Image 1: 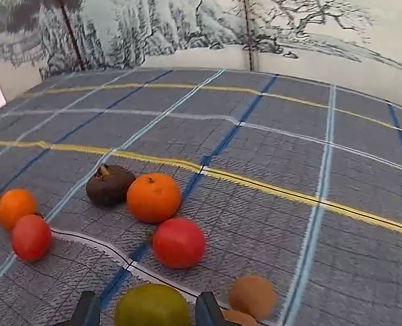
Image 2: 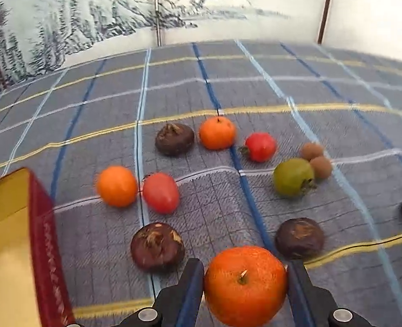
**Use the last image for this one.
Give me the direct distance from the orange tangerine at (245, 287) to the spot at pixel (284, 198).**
14.6 cm

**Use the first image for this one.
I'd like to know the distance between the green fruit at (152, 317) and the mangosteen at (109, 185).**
12.4 cm

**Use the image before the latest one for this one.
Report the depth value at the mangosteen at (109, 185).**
21.0 cm

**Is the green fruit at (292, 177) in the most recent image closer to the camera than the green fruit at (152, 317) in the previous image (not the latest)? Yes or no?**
No

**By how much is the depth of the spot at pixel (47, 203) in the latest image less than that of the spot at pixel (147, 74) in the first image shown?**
33.2 cm

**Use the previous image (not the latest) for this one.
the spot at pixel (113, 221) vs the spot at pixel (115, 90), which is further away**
The spot at pixel (115, 90)

